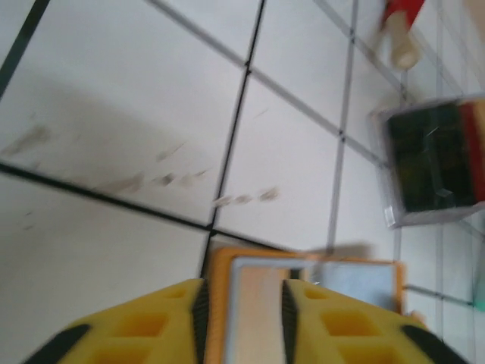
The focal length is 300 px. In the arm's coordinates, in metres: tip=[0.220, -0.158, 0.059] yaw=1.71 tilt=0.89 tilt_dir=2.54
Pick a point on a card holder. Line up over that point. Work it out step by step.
Card holder: at (220, 303)
Going straight down, the gripper lands at: (167, 273)
Offset right in the image ≈ 0.025 m
Offset up in the image ≈ -0.016 m
Image right, in the arm's axes = (cos(yaw), sin(yaw)) = (cos(1.71), sin(1.71)) = (-0.139, 0.990)
Image up, in the arm's axes = (-sin(yaw), cos(yaw)) = (-0.990, -0.139)
Move = offset right × image right + offset up × image up = 0.025 × (-0.139, 0.990) + (-0.016) × (-0.990, -0.139) = (0.012, 0.027) m
Goal = tip + move = (0.220, -0.158) + (0.012, 0.027) = (0.232, -0.131) m
Length of the move = √(0.012² + 0.027²) = 0.030 m
Lined up before moving (within 0.02 m)? 0.030 ≥ 0.02, so no
